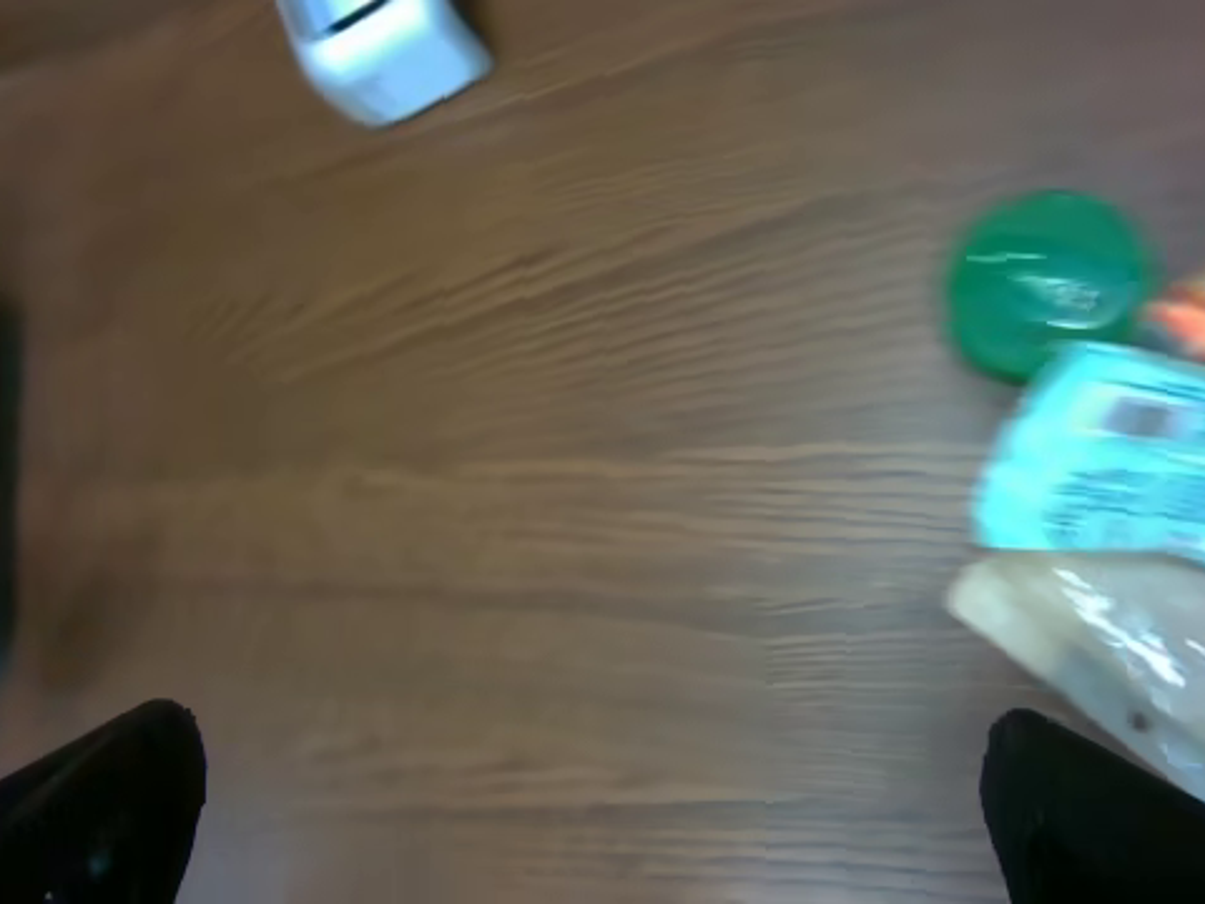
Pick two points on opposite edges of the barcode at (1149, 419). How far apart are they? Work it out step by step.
Physical span ≈ 2.3 cm
Edge pixels: (1106, 413), (1183, 424)
Span in pixels = √((1183 - 1106)² + (424 - 413)²) = 78 px
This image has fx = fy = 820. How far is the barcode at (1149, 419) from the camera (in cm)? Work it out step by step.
Distance from the camera = focal length · physical span / span in pixels = 820 · 2.3 / 78 = 24.2 cm
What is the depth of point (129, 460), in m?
0.62
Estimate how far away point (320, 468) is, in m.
0.53
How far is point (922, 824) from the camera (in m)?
0.35
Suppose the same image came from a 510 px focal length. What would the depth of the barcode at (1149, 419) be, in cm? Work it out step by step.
Distance from the camera = focal length · physical span / span in pixels = 510 · 2.3 / 78 = 15.0 cm
